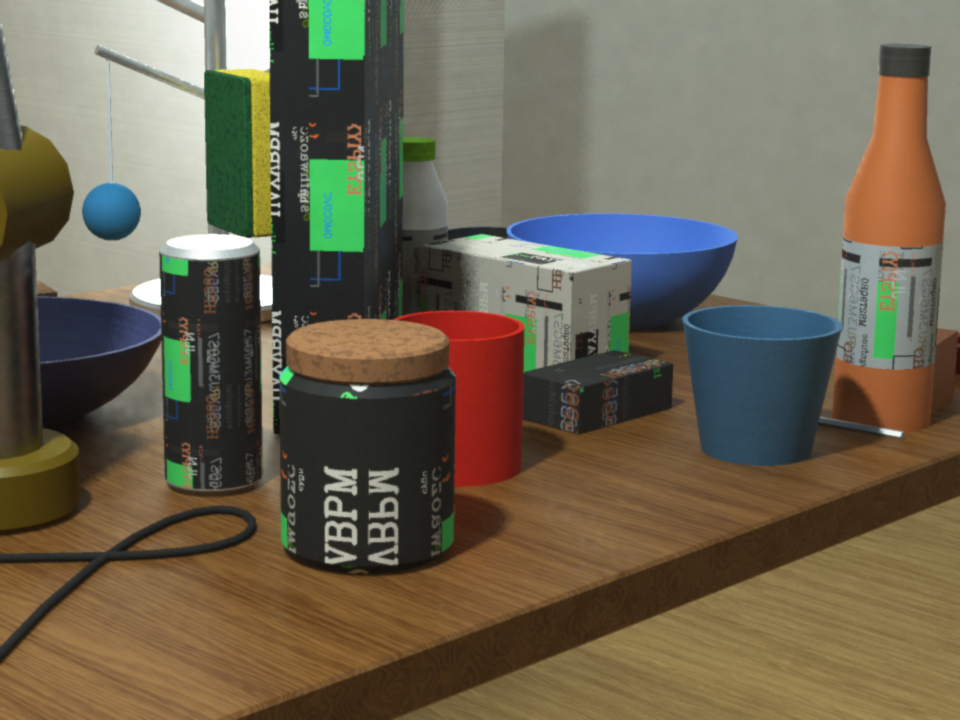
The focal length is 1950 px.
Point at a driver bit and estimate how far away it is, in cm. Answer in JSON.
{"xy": [861, 428], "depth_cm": 118.7}
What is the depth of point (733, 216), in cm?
403.7
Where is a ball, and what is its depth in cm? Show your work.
Position in the image: (111, 211)
Edge pixels: (82, 212), (140, 212)
Span in pixels = 140 - 82 = 58 px
Physical span ~ 4.2 cm
Distance = focal length * physical span / span in pixels = 1950 * 4.2 / 58 = 141.2 cm
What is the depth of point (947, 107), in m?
4.01
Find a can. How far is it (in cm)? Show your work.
Position in the image: (211, 364)
Edge pixels: (209, 235), (215, 495)
Span in pixels = sqrt((215 - 209)**2 + (495 - 235)**2) = 260 px
Physical span ~ 13.9 cm
Distance = focal length * physical span / span in pixels = 1950 * 13.9 / 260 = 104.2 cm
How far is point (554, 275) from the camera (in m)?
1.27
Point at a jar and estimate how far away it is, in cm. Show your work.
Position in the image: (367, 445)
Edge pixels: (367, 319), (367, 573)
Span in pixels = 573 - 319 = 254 px
Physical span ~ 12.7 cm
Distance = focal length * physical span / span in pixels = 1950 * 12.7 / 254 = 97.5 cm
